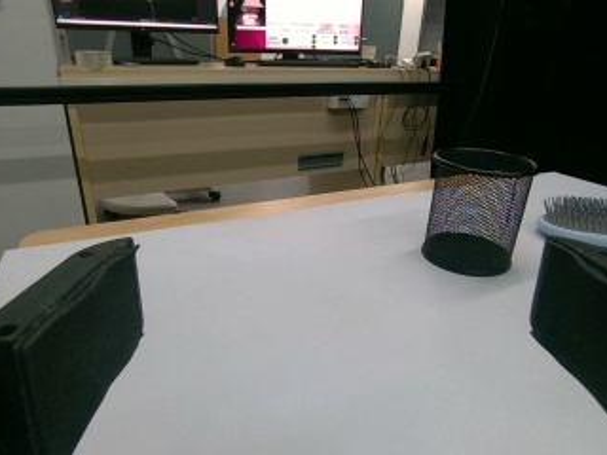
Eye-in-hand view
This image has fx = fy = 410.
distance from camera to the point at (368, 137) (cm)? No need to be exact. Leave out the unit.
176
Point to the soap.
No soap in view
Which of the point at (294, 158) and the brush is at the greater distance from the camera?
point at (294, 158)
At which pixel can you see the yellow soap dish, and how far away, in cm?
Yellow soap dish not visible
